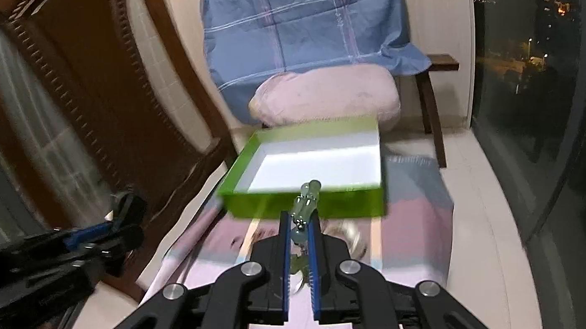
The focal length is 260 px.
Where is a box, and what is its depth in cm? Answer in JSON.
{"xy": [335, 152], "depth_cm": 54.9}
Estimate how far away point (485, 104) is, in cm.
99.8
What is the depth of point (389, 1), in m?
0.90
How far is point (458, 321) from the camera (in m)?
0.05
